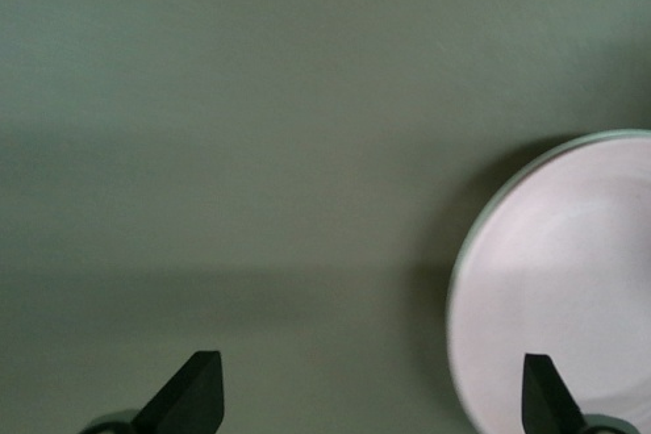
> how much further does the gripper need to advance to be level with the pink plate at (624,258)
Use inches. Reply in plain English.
Close to 5 inches.
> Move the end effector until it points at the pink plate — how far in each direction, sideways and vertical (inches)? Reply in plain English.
Shift it 5 inches to the right and 0 inches up.
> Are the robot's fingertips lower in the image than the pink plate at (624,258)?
Yes.
